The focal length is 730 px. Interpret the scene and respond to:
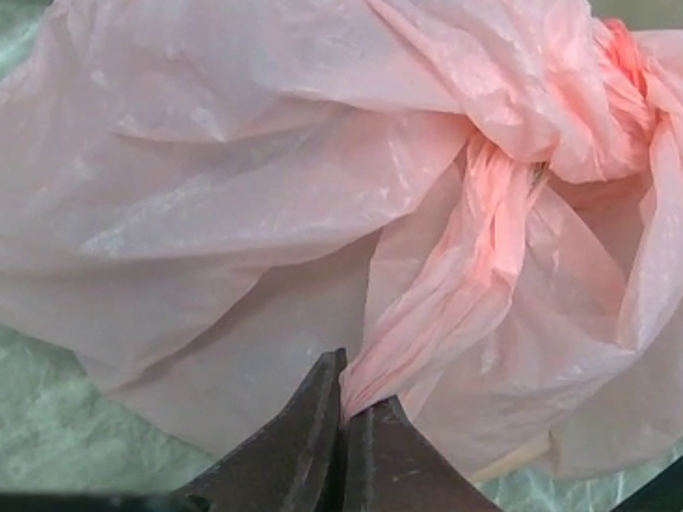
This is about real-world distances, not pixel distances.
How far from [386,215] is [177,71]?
0.06m

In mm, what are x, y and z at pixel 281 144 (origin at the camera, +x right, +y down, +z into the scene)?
(-14, -26, 175)

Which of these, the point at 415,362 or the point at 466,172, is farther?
the point at 466,172

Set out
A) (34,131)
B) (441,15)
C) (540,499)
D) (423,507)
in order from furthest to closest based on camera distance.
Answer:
(540,499) > (34,131) > (441,15) > (423,507)

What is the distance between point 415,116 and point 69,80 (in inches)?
3.66

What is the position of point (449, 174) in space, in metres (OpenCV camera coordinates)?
(0.026, -0.019, 0.174)

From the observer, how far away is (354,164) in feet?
0.57

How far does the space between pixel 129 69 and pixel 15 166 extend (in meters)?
0.05

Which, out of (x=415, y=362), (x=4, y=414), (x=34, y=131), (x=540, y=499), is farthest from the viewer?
(x=540, y=499)

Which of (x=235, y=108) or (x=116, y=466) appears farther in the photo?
(x=116, y=466)

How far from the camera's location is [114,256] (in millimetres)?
191

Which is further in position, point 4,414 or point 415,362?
point 4,414

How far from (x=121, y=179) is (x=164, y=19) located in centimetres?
4.1

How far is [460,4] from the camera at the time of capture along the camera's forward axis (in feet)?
0.54

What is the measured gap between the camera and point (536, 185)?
17.3 cm

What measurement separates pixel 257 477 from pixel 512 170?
4.34 inches

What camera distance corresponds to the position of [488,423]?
181 mm

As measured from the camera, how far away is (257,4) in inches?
6.58

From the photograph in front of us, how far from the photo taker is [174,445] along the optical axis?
0.945 ft

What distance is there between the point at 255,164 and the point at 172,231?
2.8 cm

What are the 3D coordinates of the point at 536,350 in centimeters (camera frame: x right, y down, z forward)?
(4.8, 2.3, 17.4)

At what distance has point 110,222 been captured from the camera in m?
0.19

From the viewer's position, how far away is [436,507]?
0.243ft
